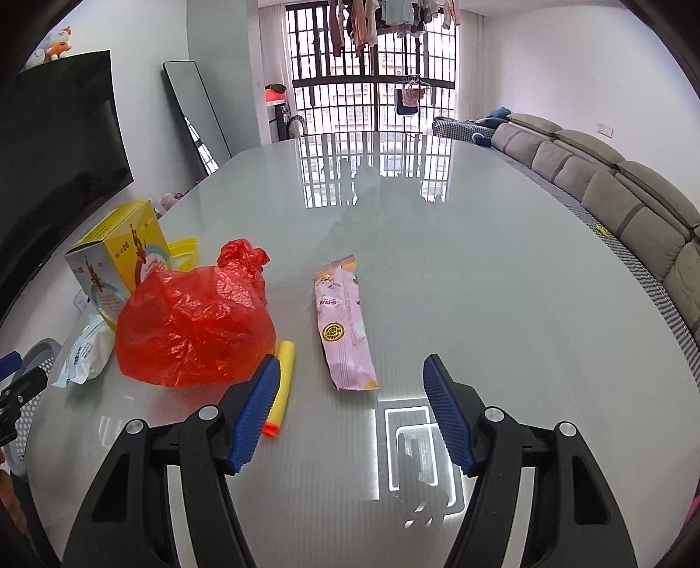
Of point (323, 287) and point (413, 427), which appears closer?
point (413, 427)

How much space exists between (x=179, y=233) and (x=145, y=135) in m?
1.482

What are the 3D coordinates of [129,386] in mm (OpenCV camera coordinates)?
(-195, 77, 169)

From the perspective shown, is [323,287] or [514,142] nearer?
[323,287]

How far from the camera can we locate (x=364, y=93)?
2.943m

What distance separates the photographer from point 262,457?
0.140 metres

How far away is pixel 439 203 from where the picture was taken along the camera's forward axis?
38.0 cm

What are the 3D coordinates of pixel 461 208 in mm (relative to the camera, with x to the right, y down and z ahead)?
(168, -137, 369)

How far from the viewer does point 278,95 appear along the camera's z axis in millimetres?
2380

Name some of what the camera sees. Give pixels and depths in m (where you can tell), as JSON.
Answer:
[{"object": "grey sofa", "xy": [621, 192]}, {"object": "pink snack wrapper", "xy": [346, 332], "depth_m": 0.185}]

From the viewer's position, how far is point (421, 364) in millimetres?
187

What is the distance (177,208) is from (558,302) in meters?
0.650

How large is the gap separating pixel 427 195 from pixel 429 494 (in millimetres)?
404

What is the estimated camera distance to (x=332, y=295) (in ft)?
0.701

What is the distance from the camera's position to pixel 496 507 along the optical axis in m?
0.040

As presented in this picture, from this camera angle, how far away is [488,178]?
490 mm

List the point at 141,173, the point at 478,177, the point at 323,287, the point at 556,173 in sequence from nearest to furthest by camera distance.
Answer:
the point at 323,287 → the point at 478,177 → the point at 141,173 → the point at 556,173

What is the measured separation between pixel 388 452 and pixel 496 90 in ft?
13.241
